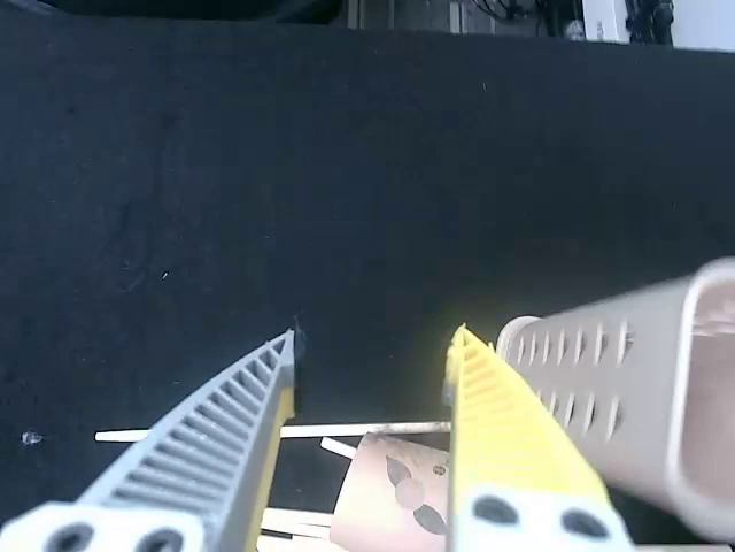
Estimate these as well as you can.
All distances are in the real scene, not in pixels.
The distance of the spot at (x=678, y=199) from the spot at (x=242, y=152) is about 11.3 inches.
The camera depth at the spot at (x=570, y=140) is 13.9 inches.
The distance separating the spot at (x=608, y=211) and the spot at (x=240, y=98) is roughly 10.0 inches.
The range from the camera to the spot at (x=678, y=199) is 13.6 inches.
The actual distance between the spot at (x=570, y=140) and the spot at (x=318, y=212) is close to 7.0 inches.
